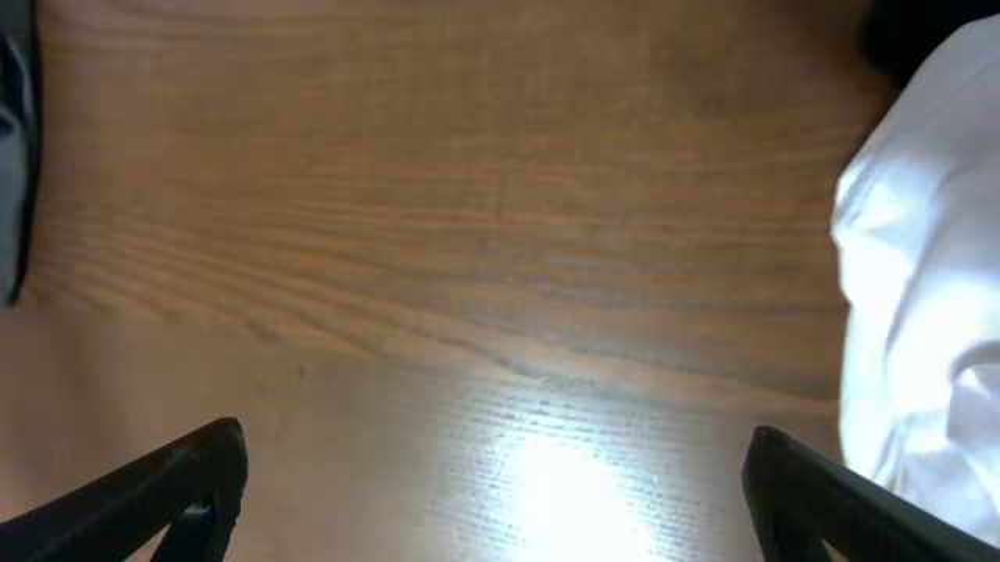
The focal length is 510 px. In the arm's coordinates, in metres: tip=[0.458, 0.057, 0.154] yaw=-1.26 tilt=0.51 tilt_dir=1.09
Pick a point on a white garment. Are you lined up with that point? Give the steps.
White garment: at (917, 188)
Where the gripper would land: (619, 329)
Gap right in the picture ≈ 0.103 m
Gap up in the picture ≈ 0.062 m
Picture right, in the arm's axes = (cos(yaw), sin(yaw)) = (cos(-1.26), sin(-1.26)) = (0.306, -0.952)
Picture up, in the arm's axes = (-sin(yaw), cos(yaw)) = (0.952, 0.306)
Move = gap right * picture right + gap up * picture up = 0.103 * (0.306, -0.952) + 0.062 * (0.952, 0.306) = (0.091, -0.079) m
Target = tip + move = (0.458, 0.057) + (0.091, -0.079) = (0.549, -0.022) m
Distance to move = sqrt(0.091^2 + (-0.079)^2) = 0.121 m
Lined up (within 0.02 m)? 0.121 >= 0.02, so no
